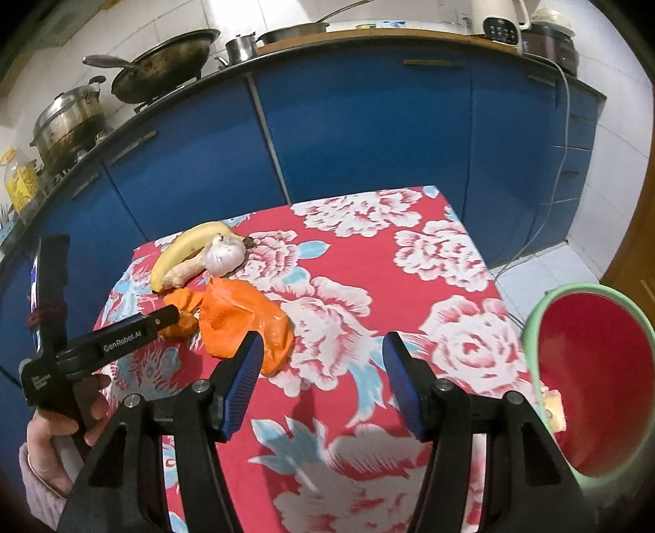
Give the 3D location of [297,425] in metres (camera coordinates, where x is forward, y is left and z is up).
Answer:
(0.156, 0.020, -0.111)

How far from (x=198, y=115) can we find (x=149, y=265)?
0.294 metres

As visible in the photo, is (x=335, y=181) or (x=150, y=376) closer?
(x=150, y=376)

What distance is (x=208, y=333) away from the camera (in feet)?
0.704

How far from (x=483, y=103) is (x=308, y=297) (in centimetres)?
59.4

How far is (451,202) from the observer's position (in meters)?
0.600

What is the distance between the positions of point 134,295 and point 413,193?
452mm

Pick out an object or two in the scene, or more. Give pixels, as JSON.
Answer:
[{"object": "kettle", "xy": [495, 20]}, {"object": "wok", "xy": [163, 61]}]

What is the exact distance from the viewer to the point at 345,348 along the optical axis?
19.6 cm

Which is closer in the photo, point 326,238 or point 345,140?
point 326,238

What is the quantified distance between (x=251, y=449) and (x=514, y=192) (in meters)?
0.870

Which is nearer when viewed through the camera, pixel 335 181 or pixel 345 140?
pixel 345 140

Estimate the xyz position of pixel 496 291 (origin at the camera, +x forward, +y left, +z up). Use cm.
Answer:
(19.6, -16.0, -1.9)

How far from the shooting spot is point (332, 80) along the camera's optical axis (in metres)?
0.370

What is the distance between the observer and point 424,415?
0.065 m

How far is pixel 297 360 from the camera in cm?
19.5

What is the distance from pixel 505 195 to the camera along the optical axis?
600 millimetres

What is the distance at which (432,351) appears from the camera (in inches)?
6.91
